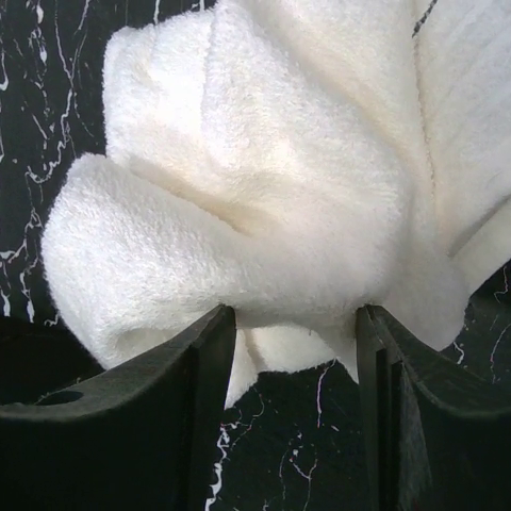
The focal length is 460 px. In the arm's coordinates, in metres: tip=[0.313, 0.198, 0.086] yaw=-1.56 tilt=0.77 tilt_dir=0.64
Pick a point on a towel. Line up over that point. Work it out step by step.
Towel: pixel (343, 160)
Where the gripper would land: (295, 312)
Offset right in the image: about 0.006 m
Offset up in the image: about 0.047 m
Image right, in the arm's axes = (cos(yaw), sin(yaw)) = (cos(-1.56), sin(-1.56)) = (0.011, -1.000)
Image up, in the arm's axes = (-sin(yaw), cos(yaw)) = (1.000, 0.011)
Move = offset right * image right + offset up * image up = 0.006 * (0.011, -1.000) + 0.047 * (1.000, 0.011) = (0.047, -0.005) m
Goal = tip + move = (0.313, 0.198) + (0.047, -0.005) = (0.360, 0.193) m
Distance to move = sqrt(0.047^2 + (-0.005)^2) = 0.047 m
Lined up to begin with (within 0.02 m)? 0.047 >= 0.02, so no
